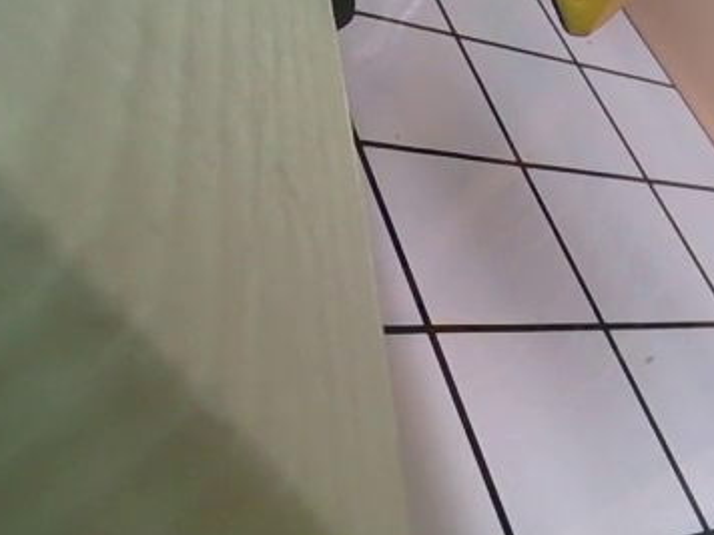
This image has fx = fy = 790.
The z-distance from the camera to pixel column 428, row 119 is 400 millimetres.
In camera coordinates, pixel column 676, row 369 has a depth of 369 millimetres.
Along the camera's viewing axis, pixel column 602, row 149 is 465 millimetres out.
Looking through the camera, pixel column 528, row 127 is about 441 millimetres away.
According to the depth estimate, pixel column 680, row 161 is 503 millimetres from the camera.
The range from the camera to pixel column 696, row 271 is 431 millimetres.
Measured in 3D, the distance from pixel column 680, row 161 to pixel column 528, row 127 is 127 millimetres.
